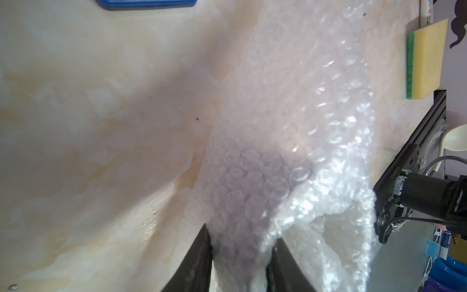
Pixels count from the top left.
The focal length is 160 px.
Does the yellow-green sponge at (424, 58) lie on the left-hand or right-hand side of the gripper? right
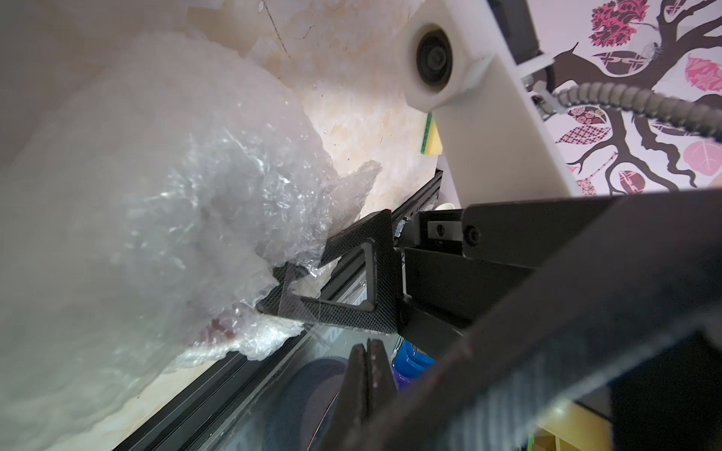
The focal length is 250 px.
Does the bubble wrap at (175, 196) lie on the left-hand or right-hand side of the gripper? left
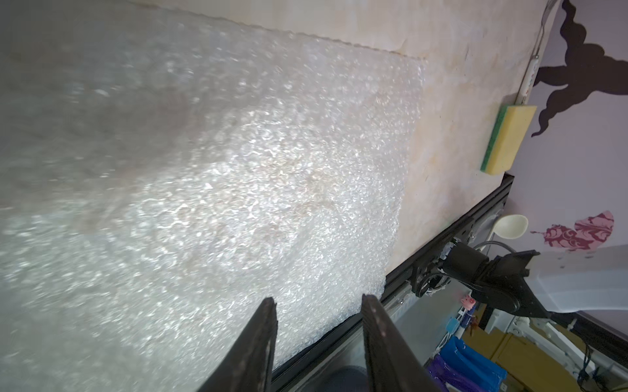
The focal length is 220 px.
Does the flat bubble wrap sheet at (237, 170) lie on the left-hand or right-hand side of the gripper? left
